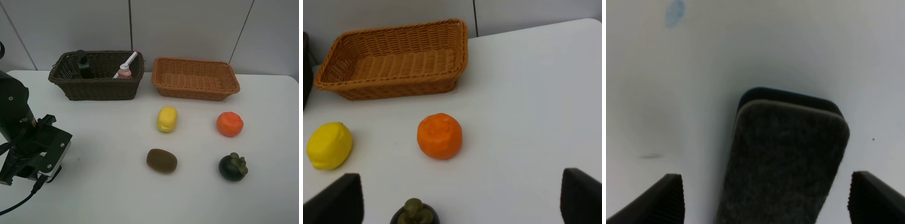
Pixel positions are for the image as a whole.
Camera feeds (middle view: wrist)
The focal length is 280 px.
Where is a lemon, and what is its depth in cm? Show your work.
Pixel: (329, 145)
Edge pixels: (312, 163), (347, 128)
Apparent span = sqrt((347 - 312)**2 + (163 - 128)**2) = 49 px
Physical span ~ 7.7 cm
Distance = focal length * physical span / apparent span = 280 * 7.7 / 49 = 44.0 cm
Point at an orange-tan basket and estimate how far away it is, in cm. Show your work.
Pixel: (391, 88)
Edge pixels: (318, 71), (468, 53)
Apparent span = sqrt((468 - 318)**2 + (71 - 53)**2) = 151 px
Physical span ~ 29.1 cm
Distance = focal length * physical span / apparent span = 280 * 29.1 / 151 = 54.0 cm
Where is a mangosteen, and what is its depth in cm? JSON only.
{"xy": [415, 212], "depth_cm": 33.6}
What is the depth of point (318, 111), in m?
0.569
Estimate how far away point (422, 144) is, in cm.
42.1
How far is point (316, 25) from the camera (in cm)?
66.1
